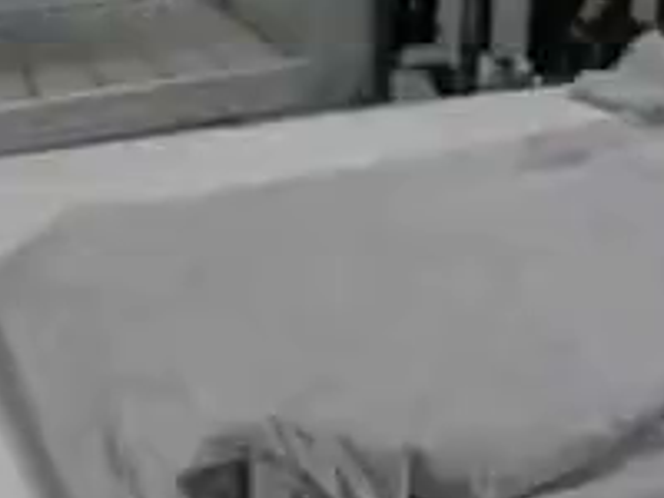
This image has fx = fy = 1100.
Roughly how much farther back than the point at 74,250 is the point at 263,190? In inches, please.
=> 2.6
Roughly how much farther back than the point at 615,144 is the point at 101,41? In inches, please.
=> 24.2
Roughly how much farther back than the point at 605,469 is the point at 483,356? In inches, please.
=> 2.3
What's the z-distance of the point at 41,44 from the camera? In inches, please.
=> 44.7
I want to know how far the point at 615,144 is from the point at 483,356. In inches, please.
=> 8.2
